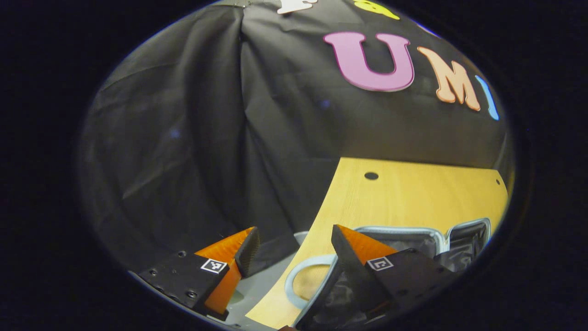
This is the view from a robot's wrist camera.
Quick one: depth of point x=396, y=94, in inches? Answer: 14.0 in
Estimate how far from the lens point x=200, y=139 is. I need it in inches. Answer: 17.3 in
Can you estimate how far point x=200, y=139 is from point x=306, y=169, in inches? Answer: 19.2 in
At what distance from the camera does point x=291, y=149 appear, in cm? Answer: 64.2 cm
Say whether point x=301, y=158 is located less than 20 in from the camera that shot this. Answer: nope
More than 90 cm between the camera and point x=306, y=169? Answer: nope
